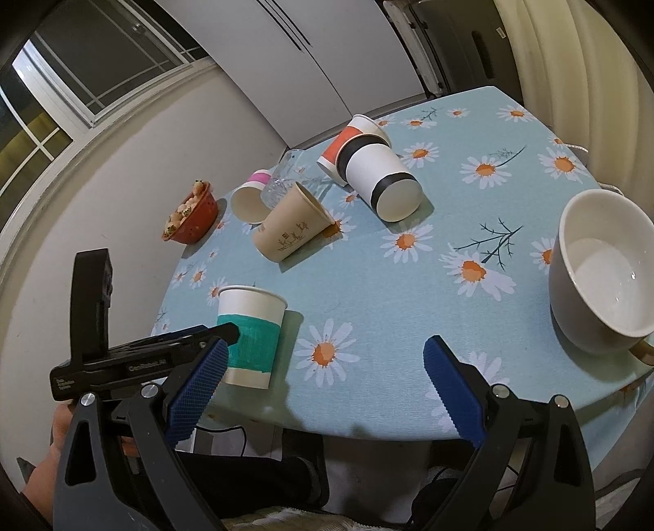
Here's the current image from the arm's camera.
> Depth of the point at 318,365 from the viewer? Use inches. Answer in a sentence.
Relative to the camera, the point at 318,365 sits at a depth of 8.6 inches.
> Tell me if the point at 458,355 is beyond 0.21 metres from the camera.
No
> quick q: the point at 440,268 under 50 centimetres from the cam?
Yes
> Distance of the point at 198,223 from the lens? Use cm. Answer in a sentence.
The point at 198,223 lies at roughly 52.9 centimetres from the camera.
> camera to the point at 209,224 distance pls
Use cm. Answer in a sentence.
The depth of the point at 209,224 is 55.8 centimetres.
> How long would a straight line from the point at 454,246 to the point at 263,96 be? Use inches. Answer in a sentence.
Measured in 3D, the distance from the point at 454,246 to the point at 263,96 is 65.0 inches.
